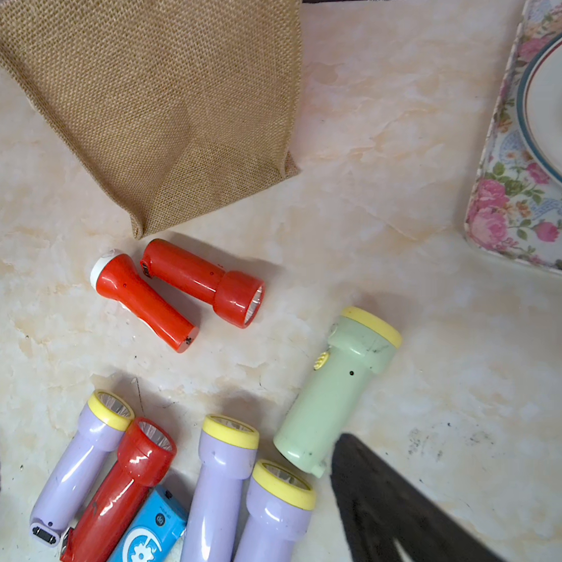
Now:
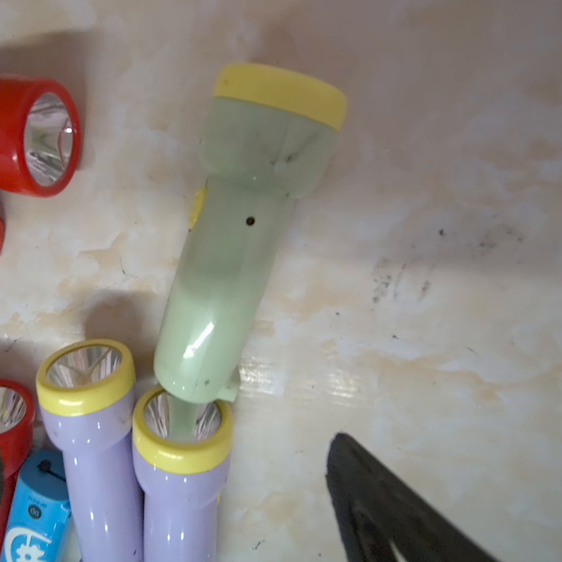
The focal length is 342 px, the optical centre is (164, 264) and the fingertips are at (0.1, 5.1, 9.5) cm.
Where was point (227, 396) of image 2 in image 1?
[317, 471]
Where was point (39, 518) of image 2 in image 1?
[161, 526]
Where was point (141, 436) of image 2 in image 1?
[264, 474]
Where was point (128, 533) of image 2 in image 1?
[225, 557]
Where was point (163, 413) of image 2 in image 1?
[275, 470]
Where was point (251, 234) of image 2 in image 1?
[351, 379]
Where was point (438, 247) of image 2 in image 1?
[447, 432]
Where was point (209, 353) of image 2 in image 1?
[315, 437]
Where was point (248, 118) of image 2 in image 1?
[359, 329]
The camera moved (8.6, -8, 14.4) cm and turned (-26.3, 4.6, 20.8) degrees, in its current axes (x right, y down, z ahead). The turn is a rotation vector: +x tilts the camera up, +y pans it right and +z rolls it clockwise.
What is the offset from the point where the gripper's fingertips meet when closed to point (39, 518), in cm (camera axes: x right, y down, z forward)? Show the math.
Match in image 1: (161, 526)
Lens distortion: small
Without the rotation = (161, 526) rotated by (26.3, -4.6, -20.8) degrees = (187, 326)
Parallax in y = 326 - 518 = -192 px
Pixels from centre = 326 - 264 = 62 px
Depth = (focal length * move down - pixels from centre * move ahead) / parallax = (342 * (-8) - 62 * 14.4) / (-192) = (-2736 - 892.8) / (-192) = -3628.8 / (-192) = 18.9 cm
Right of the camera ~ -6.9 cm
Down from the camera ~ 13.1 cm
Offset = (right, down, depth) - fingertips = (-6.9, 13.1, 18.9) - (0.1, 5.1, 9.5) = (-7.0, 8.0, 9.4) cm
If I closed now, would that point be between the fingertips? no
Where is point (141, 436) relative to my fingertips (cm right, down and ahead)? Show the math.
Match in image 1: (264, 474)
Lens distortion: small
Without the rotation = (264, 474) rotated by (26.3, -4.6, -20.8) degrees = (256, 260)
Parallax in y = 260 - 436 = -176 px
Pixels from centre = 260 - 264 = -4 px
Depth = (focal length * move down - pixels from centre * move ahead) / parallax = (342 * (-8) - (-4) * 14.4) / (-176) = (-2736 - (-57.6)) / (-176) = -2678.4 / (-176) = 15.2 cm
Right of the camera ~ -1.0 cm
Down from the camera ~ 7.1 cm
Offset = (right, down, depth) - fingertips = (-1.0, 7.1, 15.2) - (0.1, 5.1, 9.5) = (-1.1, 2.0, 5.7) cm
If I closed now, would that point be between the fingertips? no
